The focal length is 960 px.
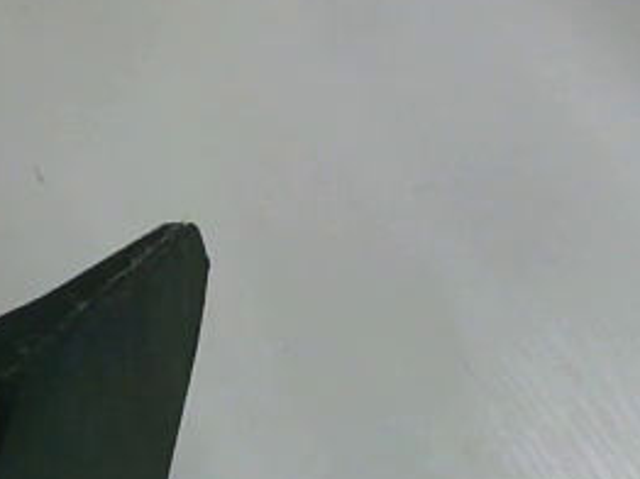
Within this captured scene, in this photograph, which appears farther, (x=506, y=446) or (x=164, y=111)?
(x=164, y=111)

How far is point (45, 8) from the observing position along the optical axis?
1.347 ft

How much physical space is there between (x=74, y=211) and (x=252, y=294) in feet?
0.25

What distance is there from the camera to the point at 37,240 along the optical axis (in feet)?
1.23

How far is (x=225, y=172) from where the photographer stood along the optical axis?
392 mm

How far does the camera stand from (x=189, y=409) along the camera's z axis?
14.07 inches

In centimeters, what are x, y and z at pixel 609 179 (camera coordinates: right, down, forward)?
(12.7, -2.6, 40.8)

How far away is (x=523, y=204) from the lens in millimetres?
400

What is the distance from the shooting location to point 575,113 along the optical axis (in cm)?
41.8

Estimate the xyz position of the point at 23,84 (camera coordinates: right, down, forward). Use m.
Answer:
(-0.120, -0.064, 0.397)

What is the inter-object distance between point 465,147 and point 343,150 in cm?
5.3

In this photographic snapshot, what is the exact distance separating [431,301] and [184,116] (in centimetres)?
12.6

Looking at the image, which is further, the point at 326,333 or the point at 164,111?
the point at 164,111

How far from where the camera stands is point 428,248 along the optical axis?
1.273 feet

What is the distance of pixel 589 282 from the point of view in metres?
0.39

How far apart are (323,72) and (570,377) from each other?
16.4 centimetres

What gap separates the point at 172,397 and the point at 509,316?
262 millimetres

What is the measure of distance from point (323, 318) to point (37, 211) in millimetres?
116

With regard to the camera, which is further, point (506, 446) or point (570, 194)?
point (570, 194)

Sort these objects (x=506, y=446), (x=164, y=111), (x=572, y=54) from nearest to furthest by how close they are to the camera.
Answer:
(x=506, y=446), (x=164, y=111), (x=572, y=54)

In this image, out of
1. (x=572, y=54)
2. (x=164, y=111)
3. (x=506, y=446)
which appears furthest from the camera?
(x=572, y=54)

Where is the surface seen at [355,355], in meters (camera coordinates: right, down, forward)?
(0.014, 0.043, 0.370)

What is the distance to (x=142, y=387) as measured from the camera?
0.412 ft
